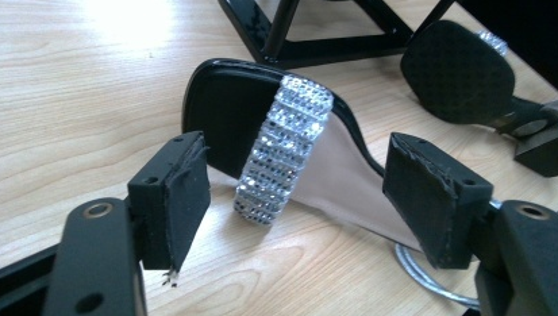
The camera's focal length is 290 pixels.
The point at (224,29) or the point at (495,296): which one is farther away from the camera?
the point at (224,29)
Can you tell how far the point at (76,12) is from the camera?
Depth: 260 millimetres.
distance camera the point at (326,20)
The depth is 388 millimetres.
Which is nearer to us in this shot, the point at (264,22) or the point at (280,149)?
It's the point at (280,149).
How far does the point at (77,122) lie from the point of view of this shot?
208 millimetres, roughly.
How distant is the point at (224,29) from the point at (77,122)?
About 177 millimetres.
